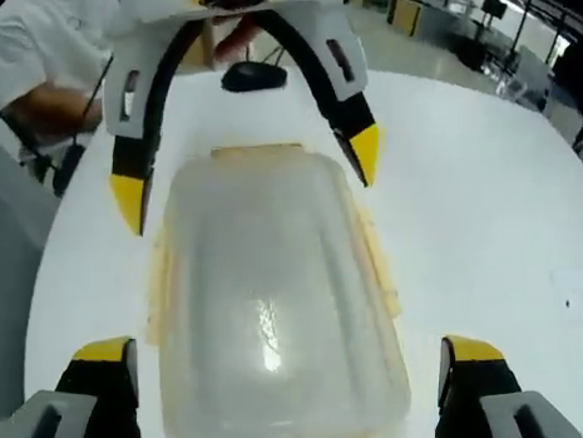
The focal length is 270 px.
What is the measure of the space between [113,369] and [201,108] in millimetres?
337

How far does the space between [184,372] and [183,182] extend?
0.556ft

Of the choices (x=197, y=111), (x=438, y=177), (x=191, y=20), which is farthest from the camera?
(x=197, y=111)

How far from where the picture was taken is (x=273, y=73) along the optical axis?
358 mm

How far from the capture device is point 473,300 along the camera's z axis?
190mm

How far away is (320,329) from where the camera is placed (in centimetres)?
17.3

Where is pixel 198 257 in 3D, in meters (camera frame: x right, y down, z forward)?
(-0.072, 0.030, 0.196)

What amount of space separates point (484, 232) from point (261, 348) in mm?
253

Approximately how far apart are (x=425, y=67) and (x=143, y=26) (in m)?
3.370

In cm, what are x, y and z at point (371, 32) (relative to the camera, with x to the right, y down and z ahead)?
(119.1, -272.8, 306.4)

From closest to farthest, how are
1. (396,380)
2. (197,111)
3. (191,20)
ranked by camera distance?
(191,20)
(396,380)
(197,111)

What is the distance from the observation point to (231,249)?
0.202 m

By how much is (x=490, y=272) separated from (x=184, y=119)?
397 millimetres

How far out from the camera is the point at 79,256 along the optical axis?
189 mm

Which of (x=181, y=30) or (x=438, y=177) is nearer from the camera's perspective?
(x=181, y=30)

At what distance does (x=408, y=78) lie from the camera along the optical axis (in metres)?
0.454

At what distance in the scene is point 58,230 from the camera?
0.660 feet

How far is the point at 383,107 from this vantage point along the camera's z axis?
361 millimetres

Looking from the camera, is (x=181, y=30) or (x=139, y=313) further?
(x=139, y=313)

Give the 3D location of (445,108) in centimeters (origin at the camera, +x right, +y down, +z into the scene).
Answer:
(28.0, -19.9, 39.3)

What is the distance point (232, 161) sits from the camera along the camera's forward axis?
0.844 feet

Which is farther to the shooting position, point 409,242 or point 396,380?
point 409,242

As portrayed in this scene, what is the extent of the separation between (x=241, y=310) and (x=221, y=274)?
0.032 m
